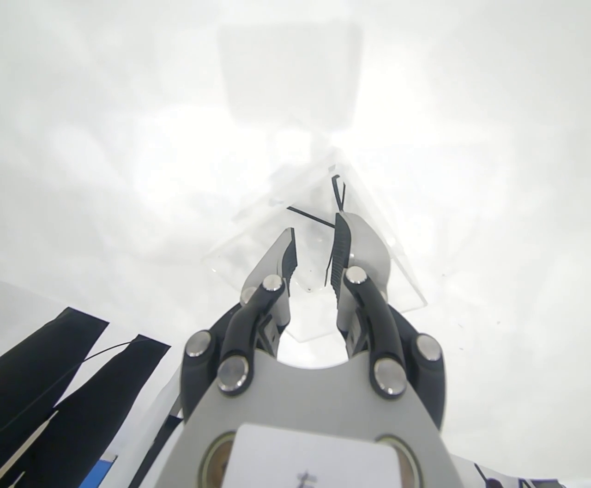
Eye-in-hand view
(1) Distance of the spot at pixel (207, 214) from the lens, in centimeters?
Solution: 14.8 centimeters
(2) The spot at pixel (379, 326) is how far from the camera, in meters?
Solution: 0.070 meters
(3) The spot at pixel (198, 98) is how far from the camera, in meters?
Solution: 0.109 meters
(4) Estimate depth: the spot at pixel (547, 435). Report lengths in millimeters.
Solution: 254 millimeters
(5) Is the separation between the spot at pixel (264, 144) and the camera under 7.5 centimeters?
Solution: no
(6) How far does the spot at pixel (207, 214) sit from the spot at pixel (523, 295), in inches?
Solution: 9.3 inches
